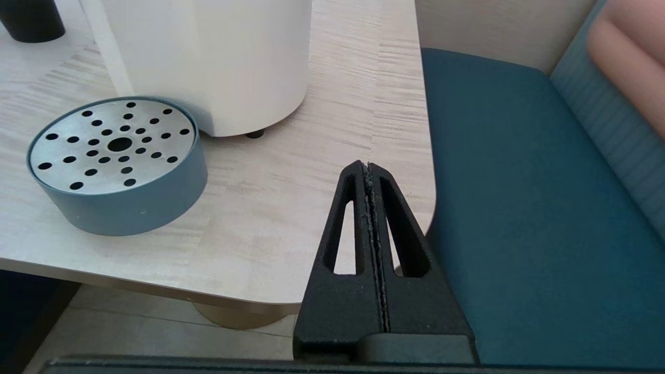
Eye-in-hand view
1. How far does the camera sit from pixel [384, 294]? (Unit: cm)
Approx. 7.6 cm
2. how much deeper in the frame is pixel [72, 230] than pixel [309, 329]
(Unit: cm)
Approx. 19.9 cm
3. Between pixel [309, 329] and pixel [72, 230], what's the distance? (Unit: cm)
Approx. 28.7 cm
4. Roughly how far is pixel [384, 294] from pixel [306, 224] in the actual scene? (Unit: cm)
Approx. 21.7 cm
